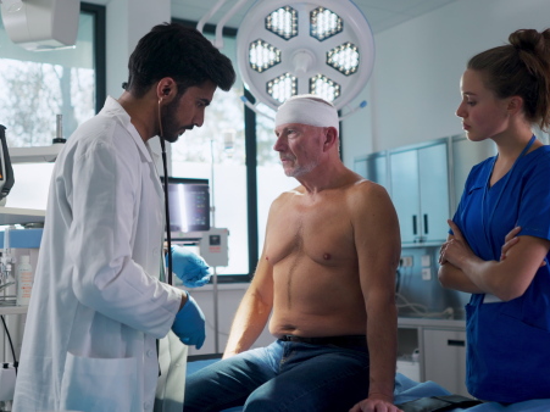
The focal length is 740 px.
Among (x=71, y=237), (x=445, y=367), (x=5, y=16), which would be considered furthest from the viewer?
(x=445, y=367)

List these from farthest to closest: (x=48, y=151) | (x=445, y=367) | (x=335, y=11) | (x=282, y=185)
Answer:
1. (x=282, y=185)
2. (x=445, y=367)
3. (x=48, y=151)
4. (x=335, y=11)

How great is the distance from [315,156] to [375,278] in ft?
1.61

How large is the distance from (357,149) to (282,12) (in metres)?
4.30

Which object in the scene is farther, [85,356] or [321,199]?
[321,199]

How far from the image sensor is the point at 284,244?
90.9 inches

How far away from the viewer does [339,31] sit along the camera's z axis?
6.81 ft

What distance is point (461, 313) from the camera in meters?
5.15

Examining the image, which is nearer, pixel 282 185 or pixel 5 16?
pixel 5 16

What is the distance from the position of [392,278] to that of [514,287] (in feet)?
1.45

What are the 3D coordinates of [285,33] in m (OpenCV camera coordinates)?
(0.03, -0.49, 2.09)

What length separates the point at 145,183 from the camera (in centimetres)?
164

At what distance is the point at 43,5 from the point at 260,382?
4.79 ft

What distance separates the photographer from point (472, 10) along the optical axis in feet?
17.7

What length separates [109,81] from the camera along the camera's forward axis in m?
5.22

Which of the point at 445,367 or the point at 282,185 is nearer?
the point at 445,367

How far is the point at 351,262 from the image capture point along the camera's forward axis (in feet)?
7.00

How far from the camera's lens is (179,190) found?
4.28 metres

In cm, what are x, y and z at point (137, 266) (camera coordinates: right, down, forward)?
(-28, 12, 150)

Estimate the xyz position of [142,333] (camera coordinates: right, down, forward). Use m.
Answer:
(-0.29, 0.28, 1.61)

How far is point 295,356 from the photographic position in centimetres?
207

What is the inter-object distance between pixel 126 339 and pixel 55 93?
390 centimetres

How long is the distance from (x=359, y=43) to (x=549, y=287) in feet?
2.78
